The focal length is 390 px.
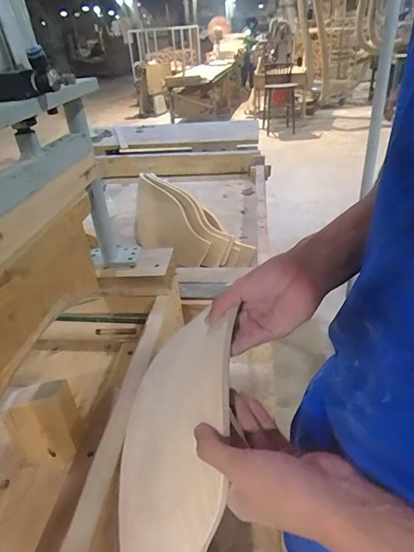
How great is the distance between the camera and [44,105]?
0.431 meters

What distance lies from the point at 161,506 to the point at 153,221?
0.758 metres

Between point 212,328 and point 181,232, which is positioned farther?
point 181,232

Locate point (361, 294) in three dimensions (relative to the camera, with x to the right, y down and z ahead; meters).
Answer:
(0.125, 0.014, 0.313)

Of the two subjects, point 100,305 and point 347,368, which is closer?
point 347,368

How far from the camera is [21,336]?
410 millimetres

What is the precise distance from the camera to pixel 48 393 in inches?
19.86

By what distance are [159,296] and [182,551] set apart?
0.419m

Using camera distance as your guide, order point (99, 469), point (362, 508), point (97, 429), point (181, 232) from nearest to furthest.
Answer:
point (362, 508)
point (99, 469)
point (97, 429)
point (181, 232)

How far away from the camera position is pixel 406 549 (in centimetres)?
24.1

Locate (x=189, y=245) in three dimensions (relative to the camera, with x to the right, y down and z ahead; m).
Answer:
(-0.043, -0.077, 0.964)

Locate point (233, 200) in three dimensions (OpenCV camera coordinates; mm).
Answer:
(98, -278, 1411)

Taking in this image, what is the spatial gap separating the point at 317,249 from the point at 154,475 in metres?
0.282

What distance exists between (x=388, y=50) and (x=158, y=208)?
0.776m

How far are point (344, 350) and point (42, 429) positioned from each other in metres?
0.414

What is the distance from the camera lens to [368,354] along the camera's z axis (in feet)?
1.053

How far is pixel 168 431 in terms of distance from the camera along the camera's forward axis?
40.8 centimetres

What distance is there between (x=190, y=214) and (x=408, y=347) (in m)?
0.732

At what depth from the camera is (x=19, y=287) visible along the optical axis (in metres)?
0.405

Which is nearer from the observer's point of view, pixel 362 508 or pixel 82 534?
pixel 362 508

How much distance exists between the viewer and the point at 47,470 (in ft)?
1.871

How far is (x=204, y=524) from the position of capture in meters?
0.359

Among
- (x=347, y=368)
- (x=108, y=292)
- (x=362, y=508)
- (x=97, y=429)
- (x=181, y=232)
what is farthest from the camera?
(x=181, y=232)
